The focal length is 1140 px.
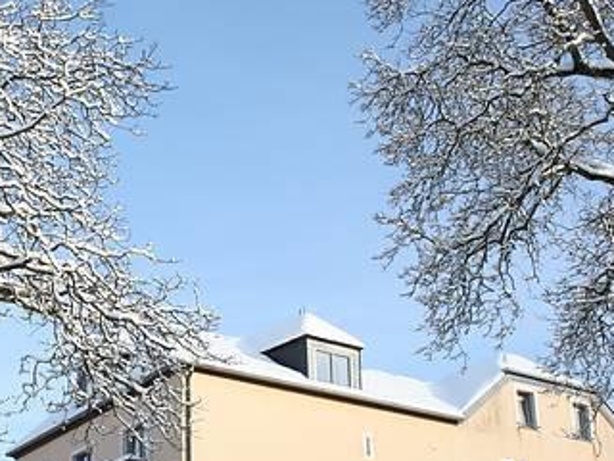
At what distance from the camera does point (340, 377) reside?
2866 cm

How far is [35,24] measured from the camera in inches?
477

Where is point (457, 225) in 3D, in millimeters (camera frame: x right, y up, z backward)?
(1967, 57, -15663)

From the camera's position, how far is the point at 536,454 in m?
31.4

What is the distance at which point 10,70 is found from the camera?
11745 millimetres

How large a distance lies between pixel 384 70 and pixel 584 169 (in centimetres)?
302

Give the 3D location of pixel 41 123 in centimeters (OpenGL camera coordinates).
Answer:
(-283, 115, -1196)

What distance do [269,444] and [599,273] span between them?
11843 mm

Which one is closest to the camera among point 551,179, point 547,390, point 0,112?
point 0,112

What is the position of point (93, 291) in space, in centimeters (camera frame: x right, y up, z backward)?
(-217, -61, -1143)

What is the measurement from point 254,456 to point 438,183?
11.5m

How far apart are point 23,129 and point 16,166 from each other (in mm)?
407

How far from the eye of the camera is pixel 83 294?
11177mm

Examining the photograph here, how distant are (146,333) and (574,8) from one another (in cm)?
765

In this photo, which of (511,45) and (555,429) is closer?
(511,45)

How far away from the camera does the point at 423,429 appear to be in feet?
94.9

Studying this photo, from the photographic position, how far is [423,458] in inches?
1128

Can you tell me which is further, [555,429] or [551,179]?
[555,429]

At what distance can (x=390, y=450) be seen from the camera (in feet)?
91.8

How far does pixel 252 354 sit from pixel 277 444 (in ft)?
11.9

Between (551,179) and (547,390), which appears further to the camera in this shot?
(547,390)

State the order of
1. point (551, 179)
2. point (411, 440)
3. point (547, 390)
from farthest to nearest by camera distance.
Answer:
1. point (411, 440)
2. point (547, 390)
3. point (551, 179)

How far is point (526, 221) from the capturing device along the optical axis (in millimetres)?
15438
